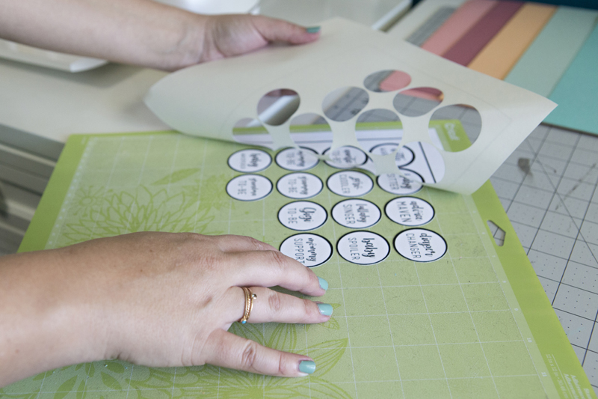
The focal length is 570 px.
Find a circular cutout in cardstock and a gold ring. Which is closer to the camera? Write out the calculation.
Circular cutout in cardstock: pixel (307, 249), depth ~ 33.9 cm
Gold ring: pixel (247, 304), depth ~ 28.7 cm
Depths: 28.7 < 33.9
Closer to the camera: gold ring
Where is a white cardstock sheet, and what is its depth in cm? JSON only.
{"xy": [339, 69], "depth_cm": 40.1}
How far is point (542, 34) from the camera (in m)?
0.533
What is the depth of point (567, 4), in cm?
58.0
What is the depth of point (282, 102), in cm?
44.9
